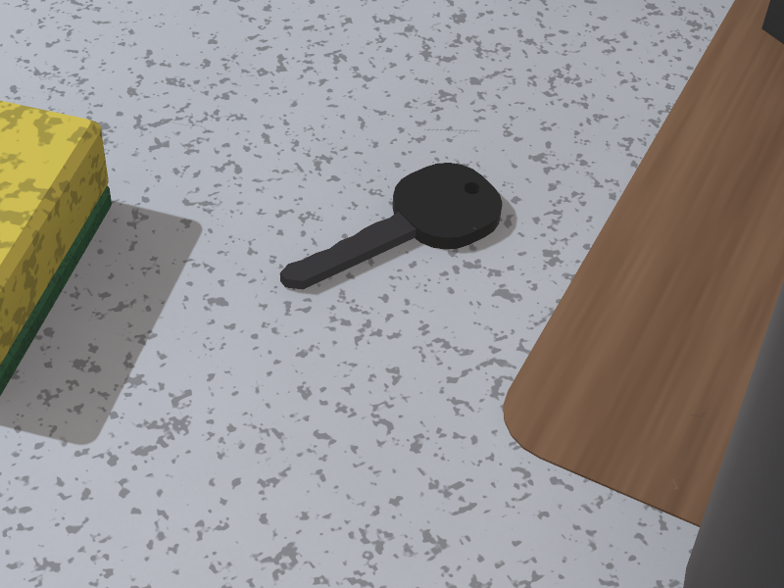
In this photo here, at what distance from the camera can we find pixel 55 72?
347mm

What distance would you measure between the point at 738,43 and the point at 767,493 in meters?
0.208

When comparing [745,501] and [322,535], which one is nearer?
[745,501]

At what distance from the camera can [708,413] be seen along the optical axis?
281 mm

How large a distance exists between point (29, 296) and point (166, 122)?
0.073m

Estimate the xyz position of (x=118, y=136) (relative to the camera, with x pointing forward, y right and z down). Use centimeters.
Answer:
(33.1, -6.7, -3.8)

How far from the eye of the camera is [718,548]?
0.216 metres

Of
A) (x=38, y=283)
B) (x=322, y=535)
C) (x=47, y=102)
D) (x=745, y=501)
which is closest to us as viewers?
(x=745, y=501)

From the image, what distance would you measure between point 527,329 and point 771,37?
0.131 m

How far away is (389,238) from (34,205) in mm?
78

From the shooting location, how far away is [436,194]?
317 millimetres

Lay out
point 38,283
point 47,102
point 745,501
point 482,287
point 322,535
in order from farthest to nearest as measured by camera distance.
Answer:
point 47,102, point 482,287, point 38,283, point 322,535, point 745,501

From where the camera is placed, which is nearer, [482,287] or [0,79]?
[482,287]

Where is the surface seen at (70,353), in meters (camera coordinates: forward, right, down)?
(0.285, -0.067, 0.012)

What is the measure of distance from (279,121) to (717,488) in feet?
0.513

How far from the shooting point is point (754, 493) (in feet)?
0.639

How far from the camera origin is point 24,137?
29.1cm

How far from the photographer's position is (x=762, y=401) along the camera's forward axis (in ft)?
0.637

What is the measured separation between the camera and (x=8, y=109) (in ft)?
0.975

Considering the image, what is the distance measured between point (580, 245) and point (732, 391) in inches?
1.99

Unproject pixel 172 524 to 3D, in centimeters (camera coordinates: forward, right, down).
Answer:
(25.8, -4.1, 4.4)

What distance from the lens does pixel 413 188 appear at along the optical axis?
31.8 cm
